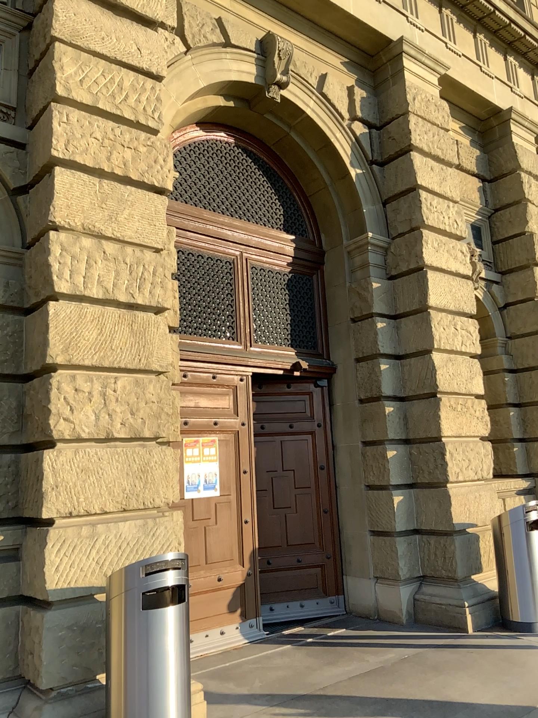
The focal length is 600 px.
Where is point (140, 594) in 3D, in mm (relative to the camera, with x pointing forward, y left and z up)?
(3439, 736, -1402)

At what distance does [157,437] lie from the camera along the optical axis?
4.46m

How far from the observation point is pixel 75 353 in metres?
4.14

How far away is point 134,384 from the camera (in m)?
4.43

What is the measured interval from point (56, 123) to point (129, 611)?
338cm

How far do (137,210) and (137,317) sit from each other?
0.88m

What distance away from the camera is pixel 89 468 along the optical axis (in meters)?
4.08

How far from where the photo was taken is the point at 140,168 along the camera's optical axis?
4.80 meters

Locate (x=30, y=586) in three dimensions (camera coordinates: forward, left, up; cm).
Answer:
(395, 157, -156)

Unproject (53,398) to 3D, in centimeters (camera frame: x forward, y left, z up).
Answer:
(402, 145, -32)

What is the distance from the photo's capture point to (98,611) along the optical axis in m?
3.91

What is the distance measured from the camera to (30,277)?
4.65m

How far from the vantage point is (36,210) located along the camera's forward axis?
4.69 meters

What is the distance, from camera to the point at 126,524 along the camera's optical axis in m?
4.18
